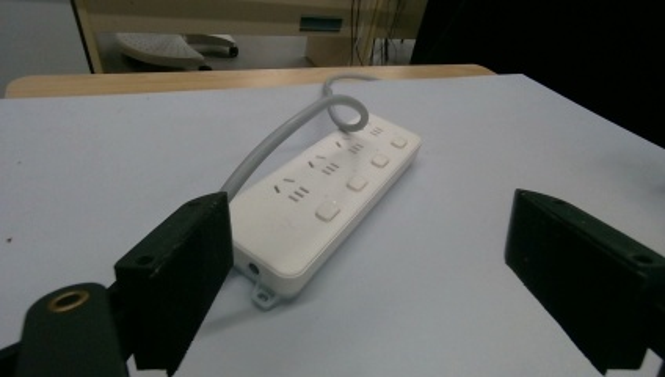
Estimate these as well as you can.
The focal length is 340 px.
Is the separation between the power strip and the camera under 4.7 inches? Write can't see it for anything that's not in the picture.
No
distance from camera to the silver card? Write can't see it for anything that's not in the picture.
can't see it
